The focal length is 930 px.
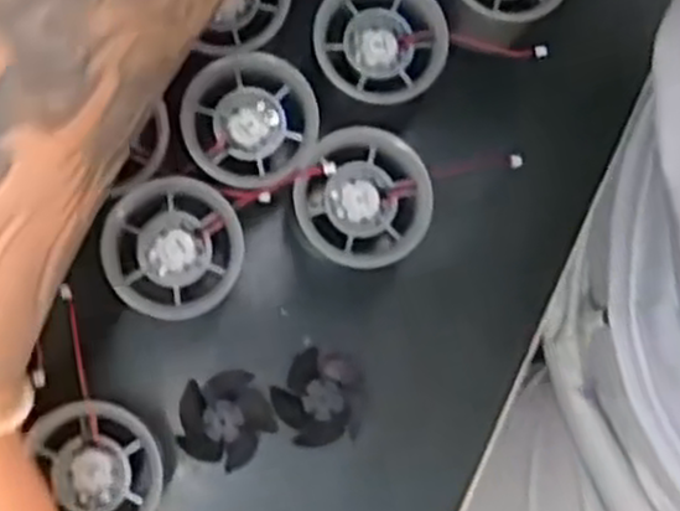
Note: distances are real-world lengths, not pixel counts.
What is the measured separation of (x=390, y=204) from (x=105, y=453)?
0.15 m

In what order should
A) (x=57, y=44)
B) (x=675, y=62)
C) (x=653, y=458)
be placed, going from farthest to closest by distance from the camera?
1. (x=653, y=458)
2. (x=675, y=62)
3. (x=57, y=44)

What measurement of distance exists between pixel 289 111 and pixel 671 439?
25.2 cm

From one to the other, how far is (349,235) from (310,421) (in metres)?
0.09

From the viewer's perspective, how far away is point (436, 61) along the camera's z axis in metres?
0.40

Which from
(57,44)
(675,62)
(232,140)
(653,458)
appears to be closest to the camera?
(57,44)

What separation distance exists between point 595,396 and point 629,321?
0.06 m

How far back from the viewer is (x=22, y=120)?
0.725 feet

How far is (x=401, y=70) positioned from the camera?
40.2 centimetres

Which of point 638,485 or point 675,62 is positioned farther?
point 638,485

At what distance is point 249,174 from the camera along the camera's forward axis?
0.39m

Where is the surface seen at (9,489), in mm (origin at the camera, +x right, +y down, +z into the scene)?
(-96, 68, 270)

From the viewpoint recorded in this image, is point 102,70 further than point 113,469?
No

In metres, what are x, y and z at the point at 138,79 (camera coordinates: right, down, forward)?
(-0.053, -0.046, 0.239)

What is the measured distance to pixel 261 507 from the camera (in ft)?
1.78

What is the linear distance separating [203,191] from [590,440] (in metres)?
0.28

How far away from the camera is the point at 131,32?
0.756 feet

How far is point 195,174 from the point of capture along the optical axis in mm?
381

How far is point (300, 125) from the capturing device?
0.40 m

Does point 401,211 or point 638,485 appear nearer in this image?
point 401,211

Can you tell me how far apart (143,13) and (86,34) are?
0.02 meters

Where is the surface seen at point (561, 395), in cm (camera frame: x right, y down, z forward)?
(12.3, 7.7, 53.2)

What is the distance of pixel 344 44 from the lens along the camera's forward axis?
1.306 ft
